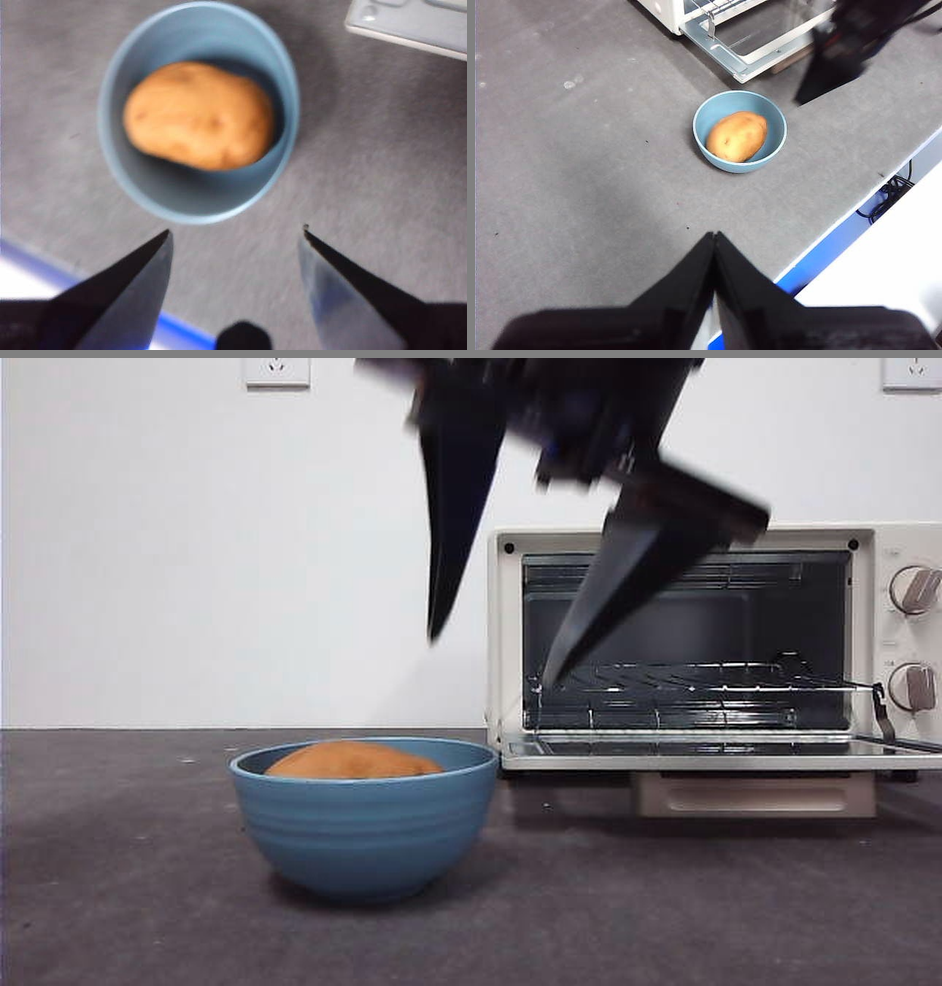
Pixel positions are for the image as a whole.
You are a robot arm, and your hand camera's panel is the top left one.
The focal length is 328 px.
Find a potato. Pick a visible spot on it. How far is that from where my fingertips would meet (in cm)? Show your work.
Where the fingertips would meet: at (238, 237), depth ≈ 13.4 cm
Potato: at (197, 116), depth ≈ 17.6 cm
Forward = object depth - fingertip depth = 17.6 - 13.4 = 4.2 cm
Right of the fingertips ≈ -2.2 cm
Down from the fingertips ≈ -5.7 cm
Total distance = √(forward² + right² + down²) = √(4.2² + (-2.2)² + (-5.7)²) = 7.4 cm
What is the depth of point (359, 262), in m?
0.22
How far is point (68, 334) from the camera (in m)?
0.06
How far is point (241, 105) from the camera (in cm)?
17.8
